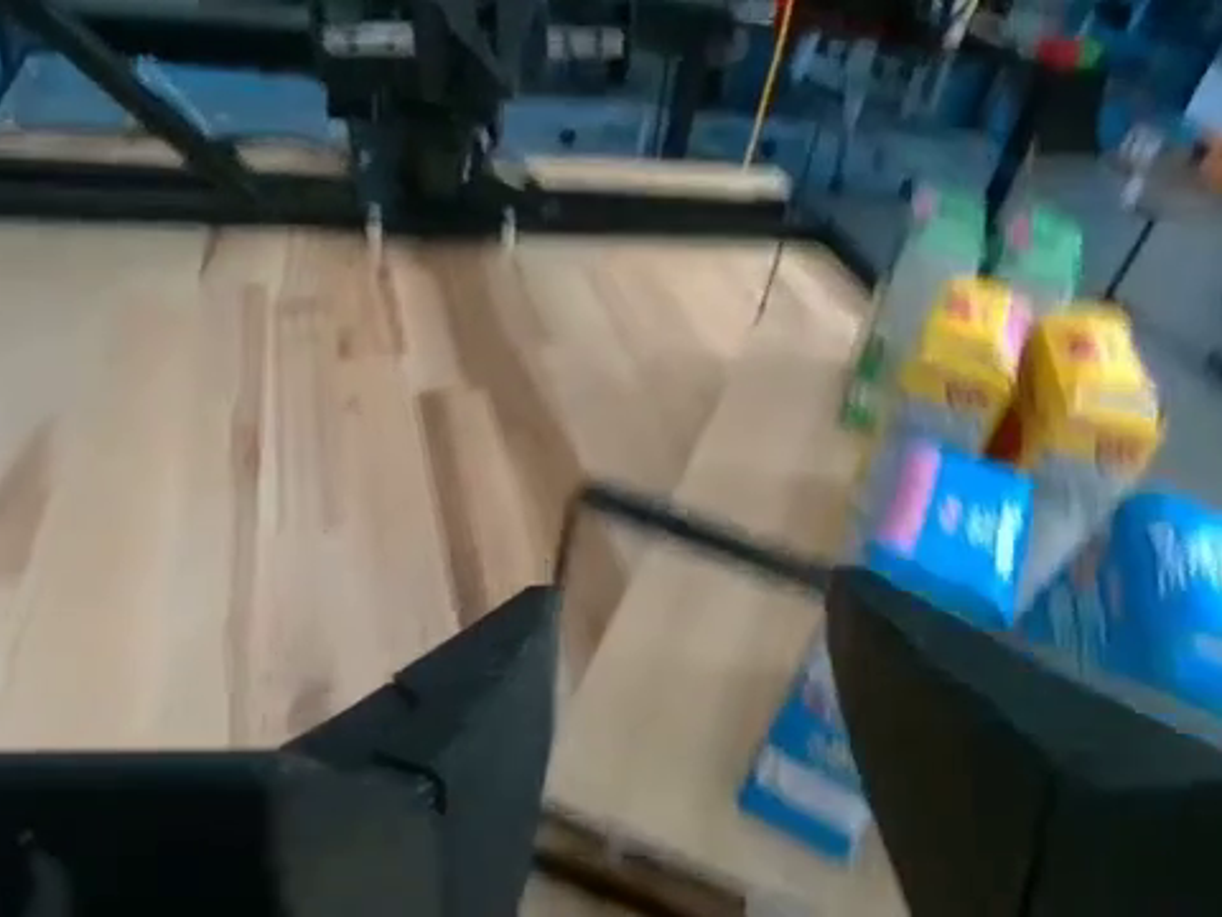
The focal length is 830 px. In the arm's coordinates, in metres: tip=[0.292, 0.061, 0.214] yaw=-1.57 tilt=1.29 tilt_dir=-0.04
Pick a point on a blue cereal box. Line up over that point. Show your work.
Blue cereal box: at (1151, 610)
Spot straight below the gripper: below the picture
Error right in the picture ≈ 0.141 m
Error up in the picture ≈ 0.074 m
Picture right, in the arm's axes = (cos(yaw), sin(yaw)) = (cos(-1.57), sin(-1.57)) = (0.001, -1.000)
Picture up, in the arm's axes = (-sin(yaw), cos(yaw)) = (1.000, 0.001)
Move = error right × picture right + error up × picture up = 0.141 × (0.001, -1.000) + 0.074 × (1.000, 0.001) = (0.074, -0.141) m
Target = tip + move = (0.292, 0.061) + (0.074, -0.141) = (0.366, -0.080) m
Length of the move = √(0.074² + (-0.141)²) = 0.159 m
Lined up already (within 0.02 m)? 0.159 ≥ 0.02, so no
